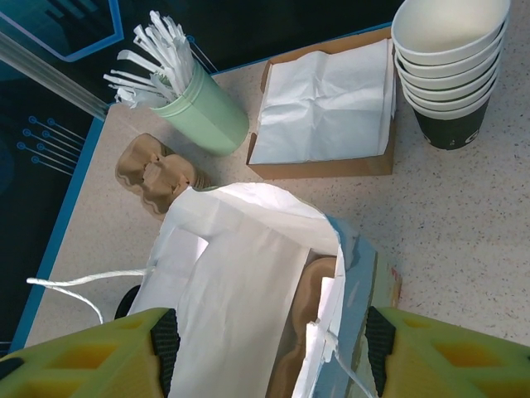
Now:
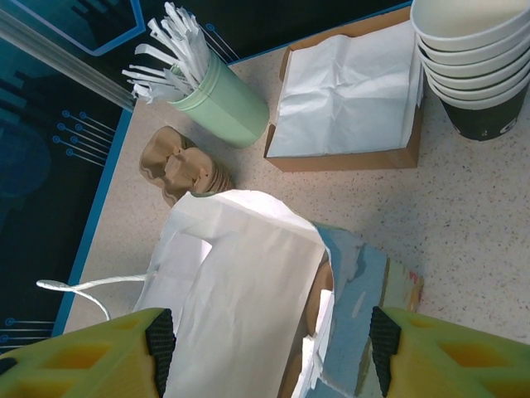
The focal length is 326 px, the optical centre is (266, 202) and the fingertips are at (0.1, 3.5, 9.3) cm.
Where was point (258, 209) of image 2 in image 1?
[261, 202]
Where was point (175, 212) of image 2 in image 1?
[175, 207]
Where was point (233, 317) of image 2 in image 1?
[225, 317]
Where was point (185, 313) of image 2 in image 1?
[180, 312]
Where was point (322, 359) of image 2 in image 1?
[335, 334]
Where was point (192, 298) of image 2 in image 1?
[186, 296]
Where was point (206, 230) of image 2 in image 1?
[203, 227]
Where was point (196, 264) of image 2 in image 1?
[192, 261]
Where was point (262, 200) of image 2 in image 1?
[266, 192]
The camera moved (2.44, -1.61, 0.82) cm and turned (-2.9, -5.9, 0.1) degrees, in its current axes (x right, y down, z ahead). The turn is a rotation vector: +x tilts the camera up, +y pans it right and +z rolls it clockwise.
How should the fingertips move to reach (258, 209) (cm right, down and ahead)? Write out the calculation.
Match in image 1: (261, 202)
Lens distortion: small
With the camera's turn undone = (261, 202) rotated by (2.9, 5.9, -0.1) degrees = (295, 185)
Shift in x = 295 - 258 = 37 px
Pixels from centre = 295 - 266 = 29 px
Depth = (focal length × move right - pixels from centre × move ahead) / shift = (326 × 2.44 - 29 × 0.82) / 37 = (795.44 - 23.78) / 37 = 771.66 / 37 = 20.9 cm
Right of the camera = (x - centre x) × depth / focal length = (258 - 266) × 20.9 / 326 = -0.5 cm
Down from the camera = (y - centre y) × depth / focal length = (209 - 202) × 20.9 / 326 = 0.4 cm
From the fingertips = (right, down, depth) - fingertips = (-0.5, 0.4, 20.9) - (0.1, 3.5, 9.3) = (-0.6, -3.1, 11.6) cm
Is that point where the fingertips would close? no
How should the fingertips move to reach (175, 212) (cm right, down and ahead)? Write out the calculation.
Match in image 1: (175, 207)
Lens distortion: small
With the camera's turn undone = (175, 207) rotated by (2.9, 5.9, -0.1) degrees = (210, 191)
Shift in x = 210 - 175 = 35 px
Pixels from centre = 210 - 266 = -56 px
Depth = (focal length × move right - pixels from centre × move ahead) / shift = (326 × 2.44 - (-56) × 0.82) / 35 = (795.44 - (-45.92)) / 35 = 841.36 / 35 = 24.0 cm
Right of the camera = (x - centre x) × depth / focal length = (175 - 266) × 24.0 / 326 = -6.7 cm
Down from the camera = (y - centre y) × depth / focal length = (212 - 202) × 24.0 / 326 = 0.7 cm
From the fingertips = (right, down, depth) - fingertips = (-6.7, 0.7, 24.0) - (0.1, 3.5, 9.3) = (-6.8, -2.8, 14.7) cm
Is that point where the fingertips would close? no
